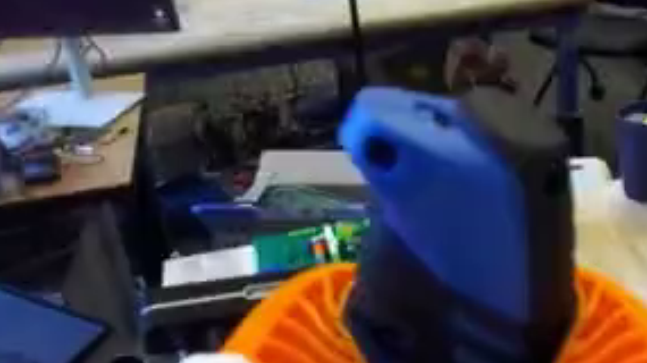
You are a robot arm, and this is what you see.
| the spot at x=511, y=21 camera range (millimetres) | 2487 |
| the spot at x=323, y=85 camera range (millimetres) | 3251 |
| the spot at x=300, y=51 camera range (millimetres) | 2316 |
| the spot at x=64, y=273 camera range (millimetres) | 1563 |
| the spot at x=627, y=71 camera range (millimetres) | 4048 |
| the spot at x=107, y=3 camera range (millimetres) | 1651 |
